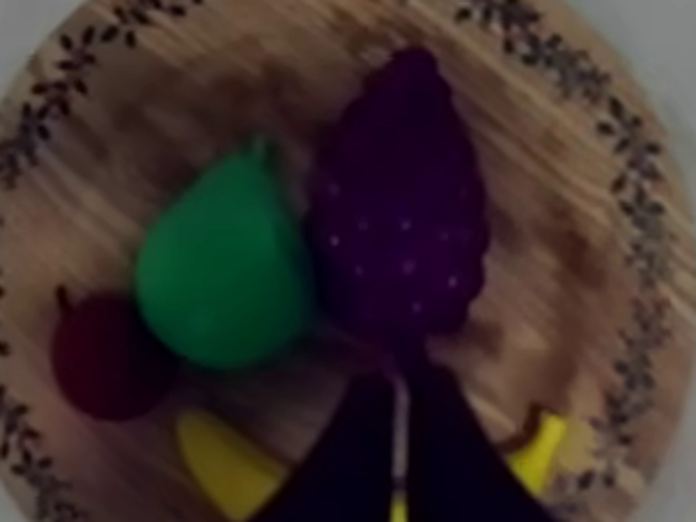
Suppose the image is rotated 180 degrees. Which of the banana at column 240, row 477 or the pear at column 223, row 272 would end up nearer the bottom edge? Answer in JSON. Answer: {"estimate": "the pear"}
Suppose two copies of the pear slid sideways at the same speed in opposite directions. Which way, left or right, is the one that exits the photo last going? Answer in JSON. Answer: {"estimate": "right"}
